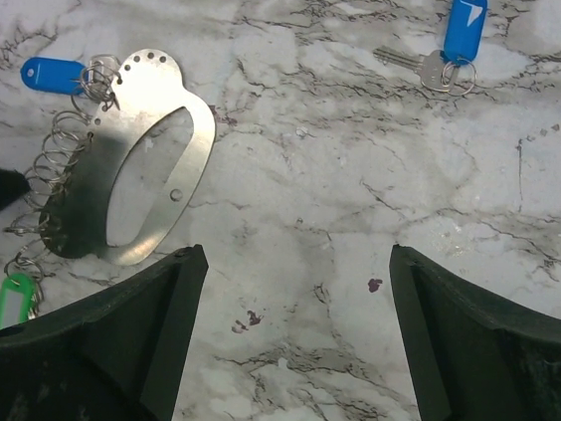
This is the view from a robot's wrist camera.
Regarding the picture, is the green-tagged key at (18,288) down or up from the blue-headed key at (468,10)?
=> down
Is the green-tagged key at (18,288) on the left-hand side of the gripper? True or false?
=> true
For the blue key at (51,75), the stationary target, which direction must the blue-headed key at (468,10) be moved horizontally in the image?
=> left
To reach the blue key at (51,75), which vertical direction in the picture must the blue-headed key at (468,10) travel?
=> down
